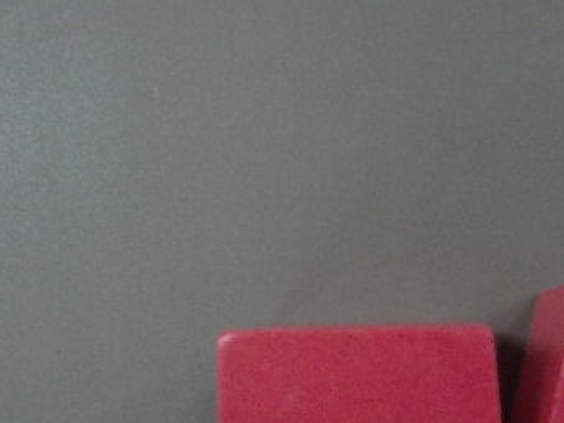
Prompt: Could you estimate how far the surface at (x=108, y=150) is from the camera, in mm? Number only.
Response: 206

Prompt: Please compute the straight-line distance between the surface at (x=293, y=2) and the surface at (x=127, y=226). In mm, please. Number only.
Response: 75

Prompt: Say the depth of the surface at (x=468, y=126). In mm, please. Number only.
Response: 189

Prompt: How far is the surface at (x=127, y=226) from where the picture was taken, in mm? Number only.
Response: 202

